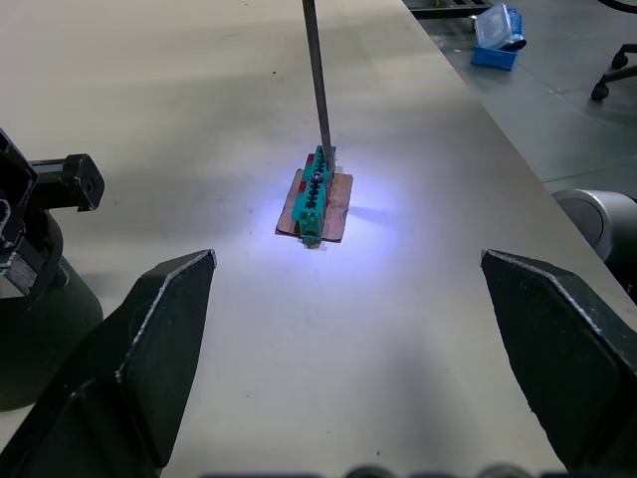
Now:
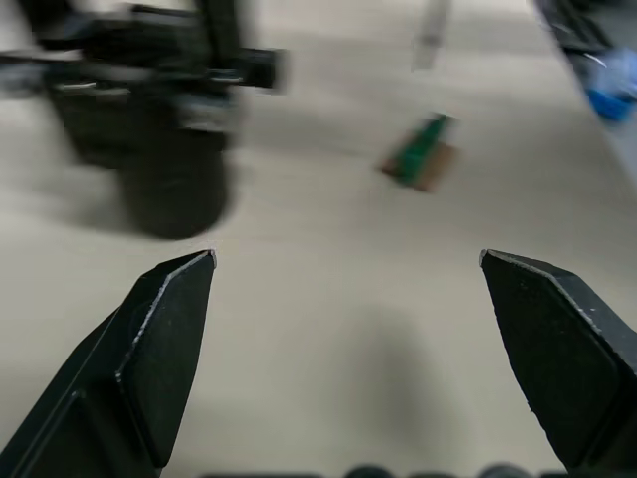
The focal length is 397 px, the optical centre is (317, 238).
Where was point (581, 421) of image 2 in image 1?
on the gripper
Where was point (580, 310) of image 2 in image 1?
on the gripper
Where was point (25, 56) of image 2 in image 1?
out of view
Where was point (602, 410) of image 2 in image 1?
on the gripper
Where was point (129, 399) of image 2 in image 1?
on the gripper
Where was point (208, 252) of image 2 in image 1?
on the gripper
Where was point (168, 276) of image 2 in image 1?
on the gripper
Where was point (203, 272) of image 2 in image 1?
on the gripper
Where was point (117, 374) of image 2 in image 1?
on the gripper
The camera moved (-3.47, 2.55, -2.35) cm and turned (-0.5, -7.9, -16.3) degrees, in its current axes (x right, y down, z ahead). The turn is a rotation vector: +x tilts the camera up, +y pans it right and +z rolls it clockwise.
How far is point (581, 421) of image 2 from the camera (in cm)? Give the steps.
Match in image 1: it moves with the camera, so can't triangulate
Estimated depth ≈ 6.4 cm
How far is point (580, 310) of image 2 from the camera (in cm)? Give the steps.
Match in image 1: it moves with the camera, so can't triangulate
Estimated depth ≈ 6.7 cm
